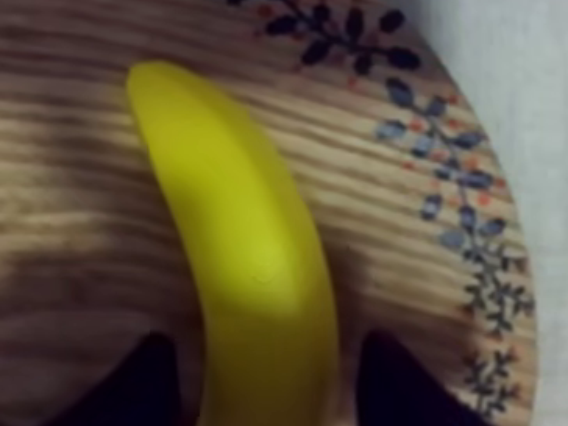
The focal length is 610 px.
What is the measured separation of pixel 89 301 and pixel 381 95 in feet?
0.30

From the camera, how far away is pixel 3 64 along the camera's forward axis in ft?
0.46

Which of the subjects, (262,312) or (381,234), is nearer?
(262,312)

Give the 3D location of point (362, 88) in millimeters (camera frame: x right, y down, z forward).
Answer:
(19, -31, 147)

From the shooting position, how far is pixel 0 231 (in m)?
0.14

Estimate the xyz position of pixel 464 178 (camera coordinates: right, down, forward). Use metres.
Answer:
(0.047, -0.009, 0.153)

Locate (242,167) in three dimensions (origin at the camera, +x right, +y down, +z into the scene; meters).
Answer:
(-0.009, -0.010, 0.133)

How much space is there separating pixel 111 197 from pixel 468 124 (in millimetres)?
93

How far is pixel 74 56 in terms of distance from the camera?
14.1 centimetres

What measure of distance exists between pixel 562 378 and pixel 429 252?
0.238ft

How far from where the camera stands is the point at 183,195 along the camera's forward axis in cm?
13.4

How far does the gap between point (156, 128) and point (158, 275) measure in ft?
0.13

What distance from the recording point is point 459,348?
0.16 meters

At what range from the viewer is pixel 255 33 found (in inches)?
5.63

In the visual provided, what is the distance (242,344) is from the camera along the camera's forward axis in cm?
12.9

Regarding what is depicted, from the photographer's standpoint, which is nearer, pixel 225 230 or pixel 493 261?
pixel 225 230

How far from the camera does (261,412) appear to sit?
129mm

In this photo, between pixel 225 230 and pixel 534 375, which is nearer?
pixel 225 230

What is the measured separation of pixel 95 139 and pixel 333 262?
2.66 inches

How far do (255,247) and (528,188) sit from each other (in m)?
0.09

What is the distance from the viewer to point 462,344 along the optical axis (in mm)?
159
